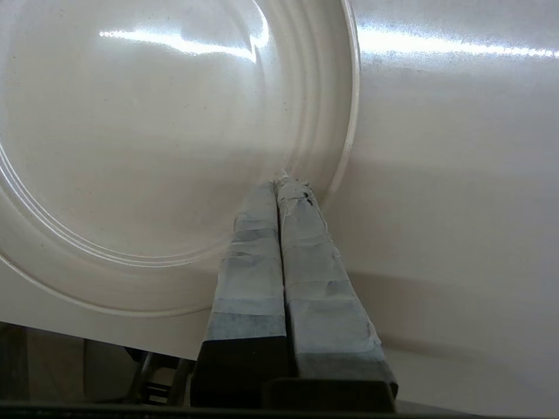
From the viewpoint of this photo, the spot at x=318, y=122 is 6.3 in away.
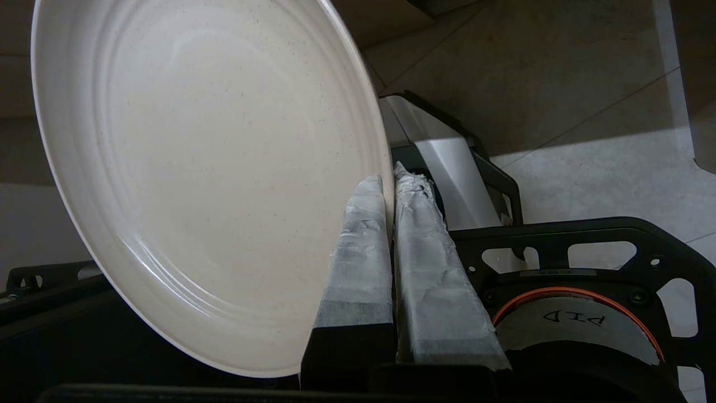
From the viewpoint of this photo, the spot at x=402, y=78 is 37.1 in away.
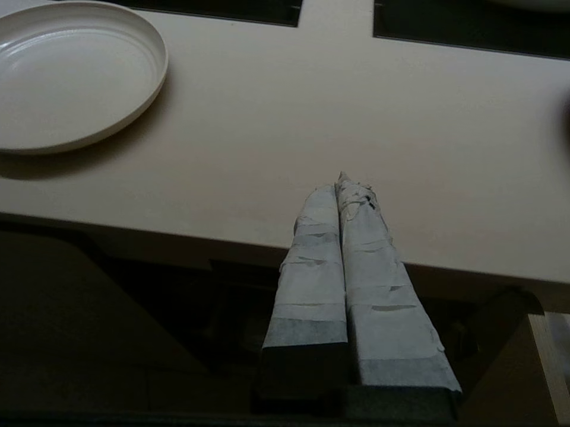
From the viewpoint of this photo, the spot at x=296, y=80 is 15.3 in away.
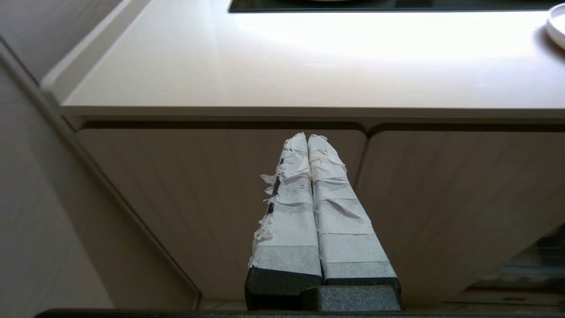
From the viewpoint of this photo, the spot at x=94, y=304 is 19.8 in away.
